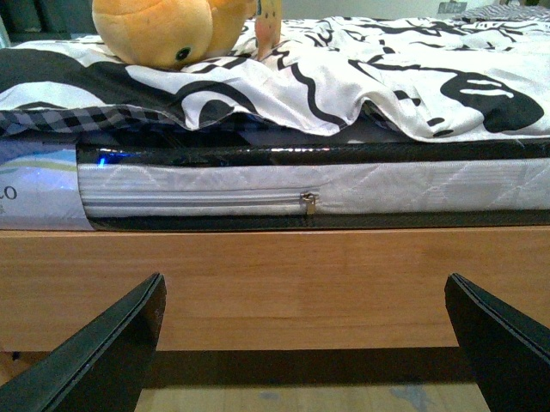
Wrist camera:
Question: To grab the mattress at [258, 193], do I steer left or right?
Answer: left

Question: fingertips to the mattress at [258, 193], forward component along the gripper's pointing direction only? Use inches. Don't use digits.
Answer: seven inches

